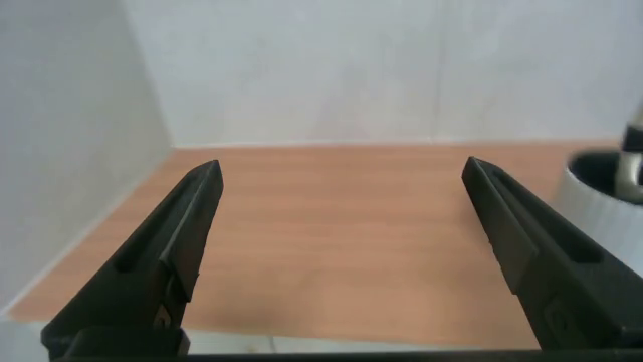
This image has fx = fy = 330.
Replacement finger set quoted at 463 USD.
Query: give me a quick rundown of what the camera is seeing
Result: A dark gripper is open over a mostly bare, wood-coloured surface with pale walls behind it. A white container with a dark inside is partly in view at the right edge, with something sticking out of it. The background is a bit blurry.
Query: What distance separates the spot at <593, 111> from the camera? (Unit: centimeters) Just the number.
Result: 81.9
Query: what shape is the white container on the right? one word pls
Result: Cylindrical
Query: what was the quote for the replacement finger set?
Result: 463 USD
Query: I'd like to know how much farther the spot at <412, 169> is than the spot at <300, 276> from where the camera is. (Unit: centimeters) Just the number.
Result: 23.7
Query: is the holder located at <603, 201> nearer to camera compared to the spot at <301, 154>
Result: Yes
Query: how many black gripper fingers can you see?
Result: There are two black gripper fingers in view.
